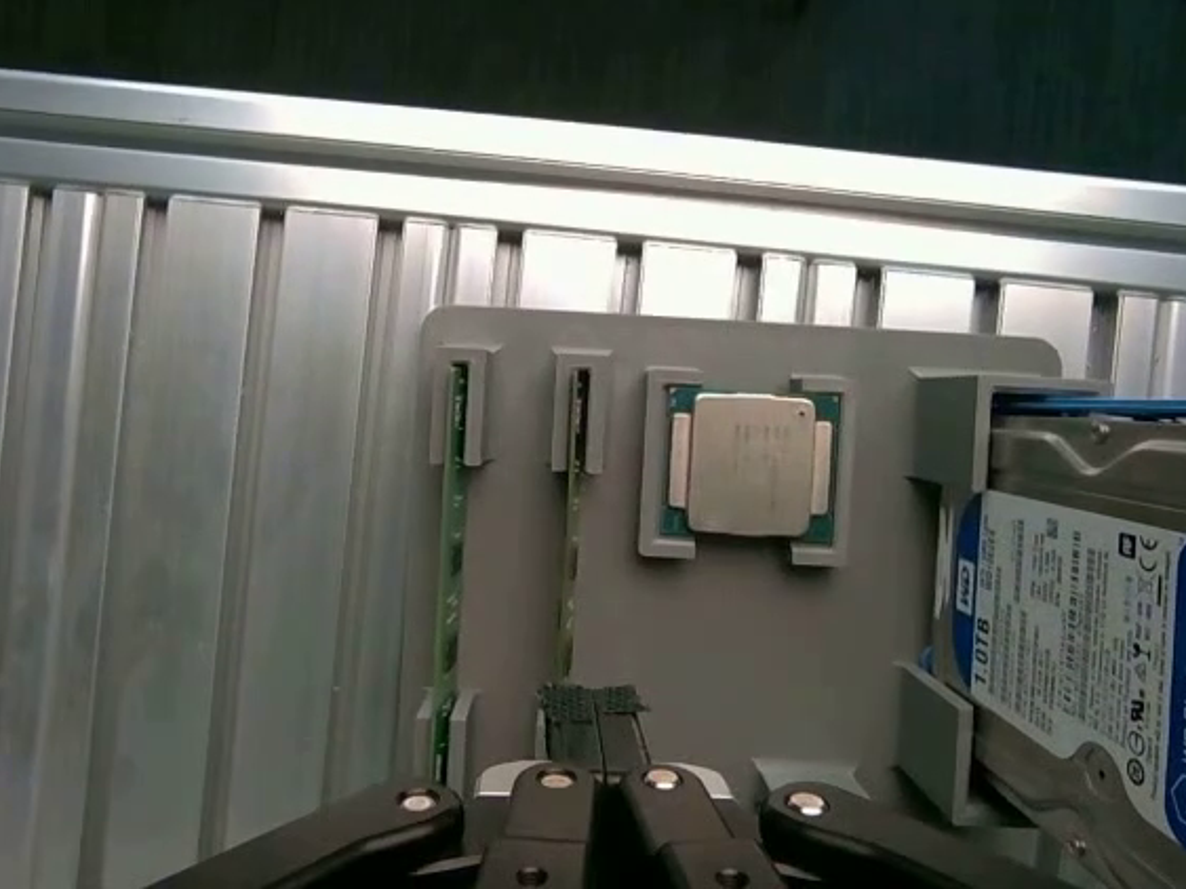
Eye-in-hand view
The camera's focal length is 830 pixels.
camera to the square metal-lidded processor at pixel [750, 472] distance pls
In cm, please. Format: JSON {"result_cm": 25.2}
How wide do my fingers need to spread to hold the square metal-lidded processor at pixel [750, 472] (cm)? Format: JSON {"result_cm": 3.7}
